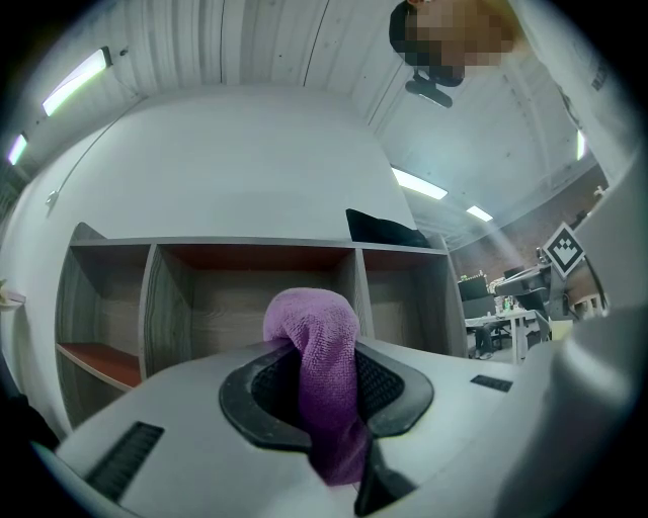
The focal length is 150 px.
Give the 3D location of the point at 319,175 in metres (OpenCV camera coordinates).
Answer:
(-0.012, -0.271, 0.459)

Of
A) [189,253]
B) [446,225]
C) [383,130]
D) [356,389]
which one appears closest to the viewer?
[356,389]

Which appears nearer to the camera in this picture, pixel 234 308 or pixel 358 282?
pixel 358 282

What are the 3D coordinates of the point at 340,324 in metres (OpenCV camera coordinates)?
(0.010, 0.039, 0.086)

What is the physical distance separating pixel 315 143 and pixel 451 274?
0.647 meters

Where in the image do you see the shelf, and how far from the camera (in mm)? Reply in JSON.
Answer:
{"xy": [254, 274], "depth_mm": 305}

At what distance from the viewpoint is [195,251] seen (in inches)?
7.47

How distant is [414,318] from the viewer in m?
0.373

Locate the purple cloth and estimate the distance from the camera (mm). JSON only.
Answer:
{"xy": [322, 375], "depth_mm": 74}

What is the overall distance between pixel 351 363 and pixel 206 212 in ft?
1.396

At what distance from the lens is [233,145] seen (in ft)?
1.370

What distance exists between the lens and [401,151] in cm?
160.2

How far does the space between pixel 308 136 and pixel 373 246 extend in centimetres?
59.4

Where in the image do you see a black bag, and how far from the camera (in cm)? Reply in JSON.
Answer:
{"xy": [384, 230], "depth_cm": 33.9}

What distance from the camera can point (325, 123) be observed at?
62.6 cm

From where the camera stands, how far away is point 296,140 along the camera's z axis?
0.506 m

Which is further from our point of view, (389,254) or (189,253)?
(389,254)

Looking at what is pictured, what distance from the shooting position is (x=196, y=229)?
296 millimetres

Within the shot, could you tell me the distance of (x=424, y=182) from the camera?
5.096 ft

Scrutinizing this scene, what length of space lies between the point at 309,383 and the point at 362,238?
0.286 metres
